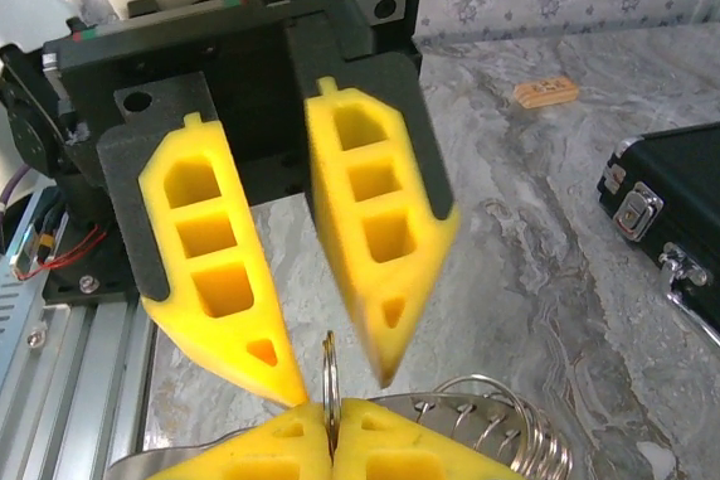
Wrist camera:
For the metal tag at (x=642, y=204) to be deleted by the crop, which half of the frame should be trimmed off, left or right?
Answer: right
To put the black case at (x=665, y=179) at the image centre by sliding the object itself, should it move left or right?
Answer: left
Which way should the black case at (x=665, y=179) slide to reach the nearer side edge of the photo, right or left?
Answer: right
